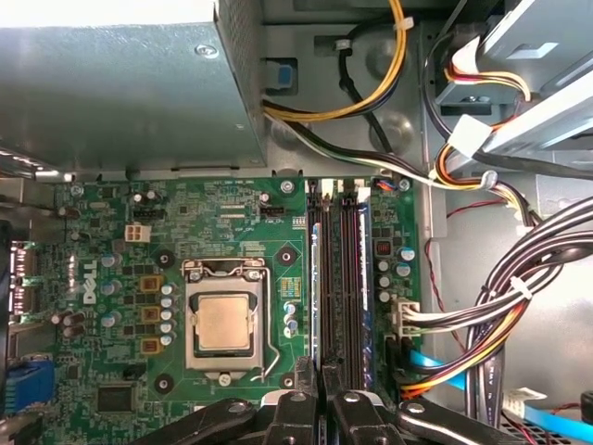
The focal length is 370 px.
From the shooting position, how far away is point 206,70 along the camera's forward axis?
0.377ft

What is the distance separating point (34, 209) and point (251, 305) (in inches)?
5.25

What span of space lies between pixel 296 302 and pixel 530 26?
18.0 cm

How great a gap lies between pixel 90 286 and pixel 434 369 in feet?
0.667

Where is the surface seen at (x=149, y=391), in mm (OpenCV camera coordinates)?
(-88, 99, 220)

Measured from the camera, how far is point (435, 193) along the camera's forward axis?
23.4 centimetres

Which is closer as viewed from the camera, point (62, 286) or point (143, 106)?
point (143, 106)

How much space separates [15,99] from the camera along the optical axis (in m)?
0.133

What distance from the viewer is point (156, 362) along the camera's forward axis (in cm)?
22.1

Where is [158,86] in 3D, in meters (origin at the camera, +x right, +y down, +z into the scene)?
(-0.047, -0.048, 0.125)

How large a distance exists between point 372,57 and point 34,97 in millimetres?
199

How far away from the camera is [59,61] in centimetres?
10.7

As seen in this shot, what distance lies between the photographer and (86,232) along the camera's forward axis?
22.8cm

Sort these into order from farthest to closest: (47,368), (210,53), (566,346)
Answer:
1. (566,346)
2. (47,368)
3. (210,53)

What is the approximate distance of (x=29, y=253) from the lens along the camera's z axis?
223 millimetres

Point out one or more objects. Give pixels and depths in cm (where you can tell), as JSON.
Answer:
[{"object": "grey power supply", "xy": [112, 93], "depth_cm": 12.9}, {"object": "CPU socket", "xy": [223, 323], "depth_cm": 21.7}, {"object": "ram", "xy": [317, 279]}]

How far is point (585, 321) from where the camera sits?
0.241m

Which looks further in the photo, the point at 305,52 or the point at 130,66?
the point at 305,52
